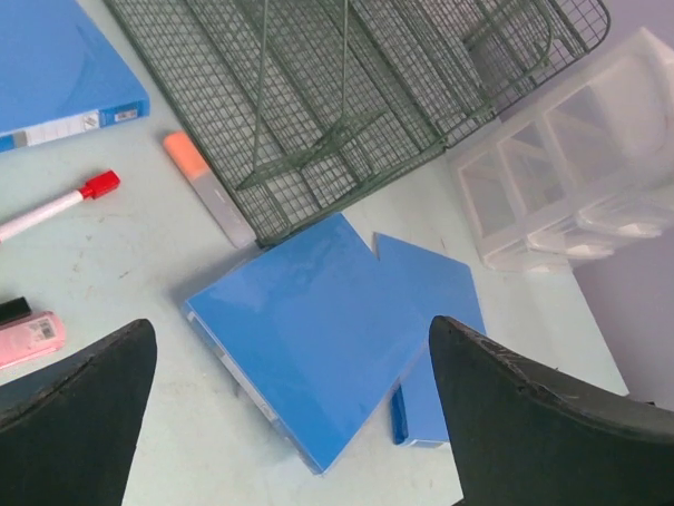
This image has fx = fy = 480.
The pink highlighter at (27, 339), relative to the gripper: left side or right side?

Left.

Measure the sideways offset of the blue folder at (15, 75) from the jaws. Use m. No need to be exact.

0.21 meters to the left.

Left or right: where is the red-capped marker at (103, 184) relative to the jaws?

Left.

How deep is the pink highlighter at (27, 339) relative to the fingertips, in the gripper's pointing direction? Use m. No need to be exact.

Approx. 0.08 meters.

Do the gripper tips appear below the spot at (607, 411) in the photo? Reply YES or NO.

NO.

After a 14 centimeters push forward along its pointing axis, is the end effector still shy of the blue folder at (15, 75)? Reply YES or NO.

YES.

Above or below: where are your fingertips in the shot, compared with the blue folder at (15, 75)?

Below.

